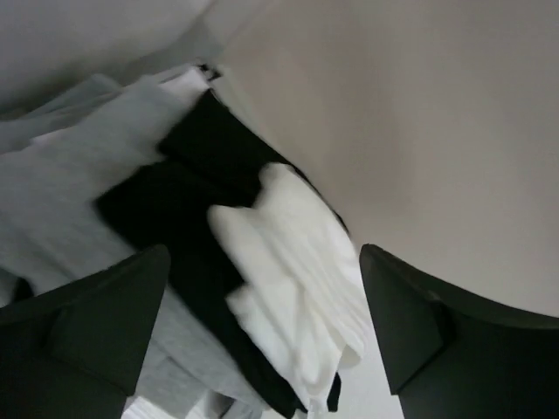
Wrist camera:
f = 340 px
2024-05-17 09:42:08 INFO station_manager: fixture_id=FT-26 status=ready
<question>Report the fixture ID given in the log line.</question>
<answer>The fixture ID is FT-26.</answer>
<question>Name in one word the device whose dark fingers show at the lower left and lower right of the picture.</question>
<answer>Gripper</answer>
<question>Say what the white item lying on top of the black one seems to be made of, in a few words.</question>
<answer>Soft fabric</answer>
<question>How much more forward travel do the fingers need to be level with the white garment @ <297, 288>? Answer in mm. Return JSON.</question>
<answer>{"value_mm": 29}</answer>
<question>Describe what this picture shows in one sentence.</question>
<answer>A blurry wrist-camera view shows two dark gripper fingers over a pile of white, black and grey cloth items beside a plain pale surface.</answer>
